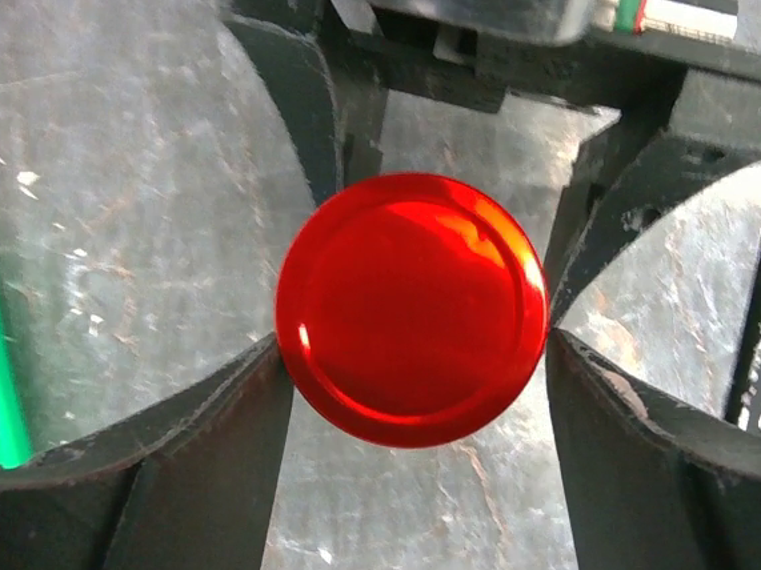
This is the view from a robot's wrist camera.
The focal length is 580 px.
### What width must the gripper clear to close on the red lid? (in centimetres) Leave out the unit.
6.1

### How far away does the red lid sit from the point where this was shot? (in centimetres) Leave out the unit.
12.8

